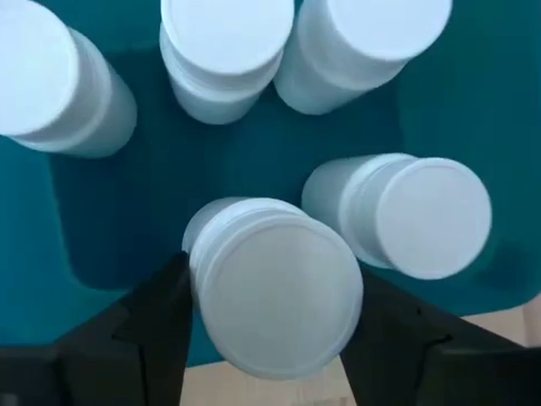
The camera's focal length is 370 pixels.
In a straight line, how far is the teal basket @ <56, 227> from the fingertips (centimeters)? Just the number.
10.3

